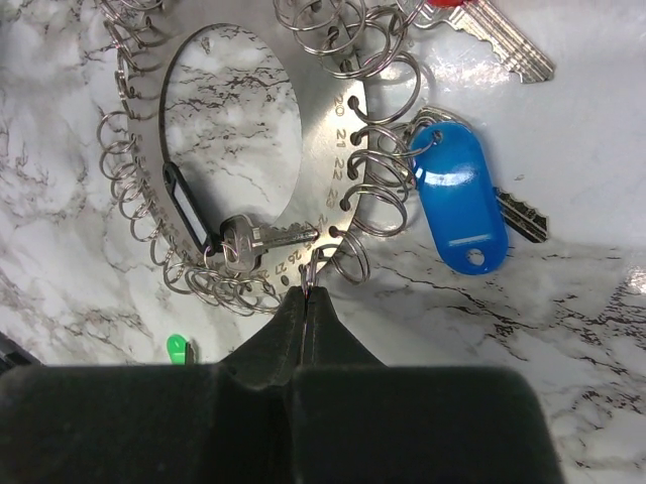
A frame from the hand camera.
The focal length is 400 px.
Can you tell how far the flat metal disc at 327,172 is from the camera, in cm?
Looks like 14.5 centimeters.
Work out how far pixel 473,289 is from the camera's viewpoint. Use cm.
Close to 13.0 centimeters.
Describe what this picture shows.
A dark gripper reaches over a marble-patterned surface toward a large metal key ring holder with numbered holes and many small wire rings, with several keys and colored tags around it.
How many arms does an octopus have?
An octopus has eight arms.
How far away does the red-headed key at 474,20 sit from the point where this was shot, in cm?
Maybe 10.9 centimeters.
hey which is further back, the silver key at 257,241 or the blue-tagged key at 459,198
The more distant is the silver key.
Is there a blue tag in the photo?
Yes, there is a blue tag attached to a key on the right side.
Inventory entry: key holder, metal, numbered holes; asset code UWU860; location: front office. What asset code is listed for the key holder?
The asset code listed is UWU860.
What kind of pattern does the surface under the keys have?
It has a marble pattern, with dark veins running through a pale background.
